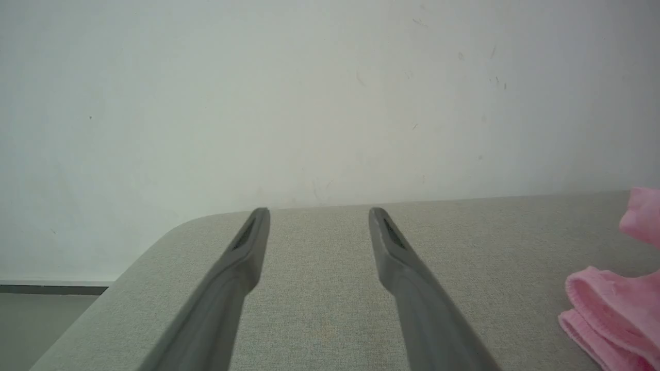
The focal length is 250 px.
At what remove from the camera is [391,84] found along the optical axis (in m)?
0.533

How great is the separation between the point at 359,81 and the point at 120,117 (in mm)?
564

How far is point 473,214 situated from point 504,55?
338 millimetres

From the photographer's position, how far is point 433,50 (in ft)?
1.645

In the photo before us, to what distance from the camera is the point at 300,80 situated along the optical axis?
539 mm

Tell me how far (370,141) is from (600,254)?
1.358ft

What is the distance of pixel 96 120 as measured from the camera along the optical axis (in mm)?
594

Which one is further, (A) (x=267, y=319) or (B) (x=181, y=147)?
(B) (x=181, y=147)

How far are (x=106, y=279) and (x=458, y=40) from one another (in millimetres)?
1208

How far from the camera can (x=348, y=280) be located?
29.2 cm

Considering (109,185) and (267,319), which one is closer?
(267,319)

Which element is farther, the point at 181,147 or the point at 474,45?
the point at 181,147

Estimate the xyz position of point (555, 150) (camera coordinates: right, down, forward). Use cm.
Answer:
(52.1, -6.7, 56.8)

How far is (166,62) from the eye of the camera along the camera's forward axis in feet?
1.757

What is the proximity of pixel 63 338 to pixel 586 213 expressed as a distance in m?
0.743

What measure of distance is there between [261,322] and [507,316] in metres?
0.235

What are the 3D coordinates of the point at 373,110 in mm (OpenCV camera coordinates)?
(97, -151, 556)

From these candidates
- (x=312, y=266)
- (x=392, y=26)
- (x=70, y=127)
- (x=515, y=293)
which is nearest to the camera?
(x=515, y=293)

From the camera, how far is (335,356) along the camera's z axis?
8.53 inches

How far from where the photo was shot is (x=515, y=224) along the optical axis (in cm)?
37.0

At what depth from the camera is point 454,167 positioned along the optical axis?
23.56 inches

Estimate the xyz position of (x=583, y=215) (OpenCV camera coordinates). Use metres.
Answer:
(0.395, 0.056, 0.379)

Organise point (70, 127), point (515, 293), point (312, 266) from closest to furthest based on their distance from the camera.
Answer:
point (515, 293), point (312, 266), point (70, 127)
